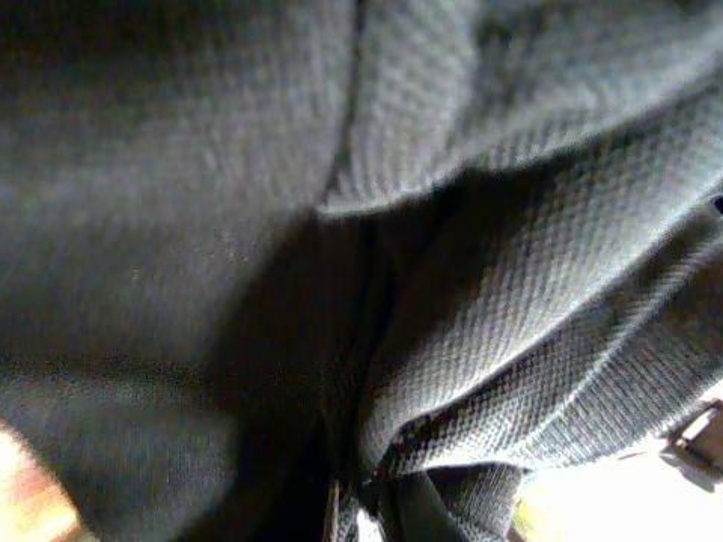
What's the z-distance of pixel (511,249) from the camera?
68 millimetres

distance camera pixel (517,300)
70 millimetres

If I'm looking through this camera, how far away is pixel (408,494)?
65 millimetres

